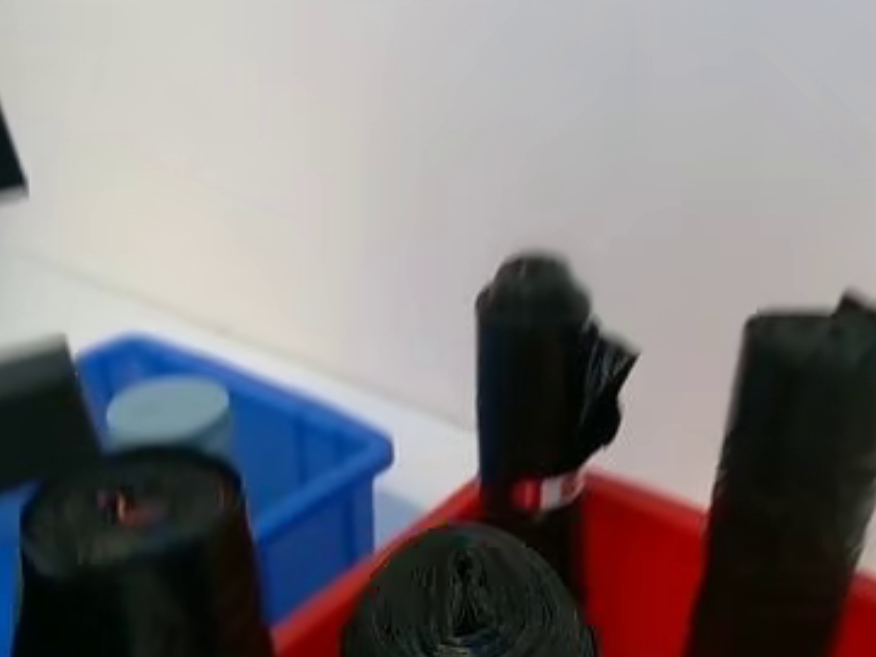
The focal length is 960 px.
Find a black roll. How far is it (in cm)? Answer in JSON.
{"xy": [823, 388], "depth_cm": 25.1}
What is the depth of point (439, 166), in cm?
47.6
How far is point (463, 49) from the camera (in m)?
0.44
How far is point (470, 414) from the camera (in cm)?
53.3
